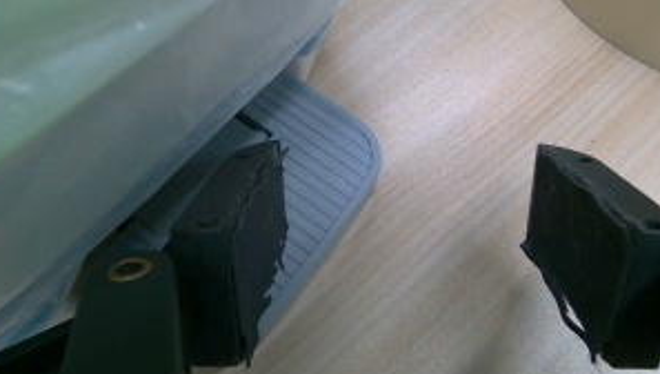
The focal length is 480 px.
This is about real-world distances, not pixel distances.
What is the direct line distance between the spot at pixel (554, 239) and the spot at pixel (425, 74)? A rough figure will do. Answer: Estimated: 0.07 metres.
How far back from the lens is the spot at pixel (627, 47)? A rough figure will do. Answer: 0.15 metres, roughly.
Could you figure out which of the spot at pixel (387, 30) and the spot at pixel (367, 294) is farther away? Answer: That would be the spot at pixel (387, 30).
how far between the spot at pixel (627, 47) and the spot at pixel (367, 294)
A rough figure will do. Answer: About 0.12 metres apart.
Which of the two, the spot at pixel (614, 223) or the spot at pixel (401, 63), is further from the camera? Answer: The spot at pixel (401, 63), it's more distant.
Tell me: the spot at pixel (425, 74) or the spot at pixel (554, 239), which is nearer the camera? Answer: the spot at pixel (554, 239)
